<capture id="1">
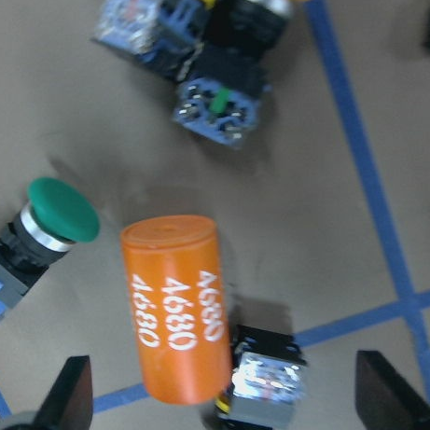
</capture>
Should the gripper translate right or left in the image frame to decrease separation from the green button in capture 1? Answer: Left
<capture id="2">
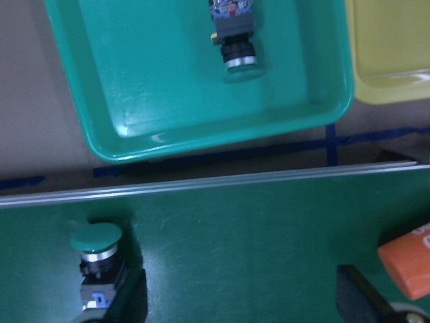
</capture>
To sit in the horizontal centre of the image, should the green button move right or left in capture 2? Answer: Right
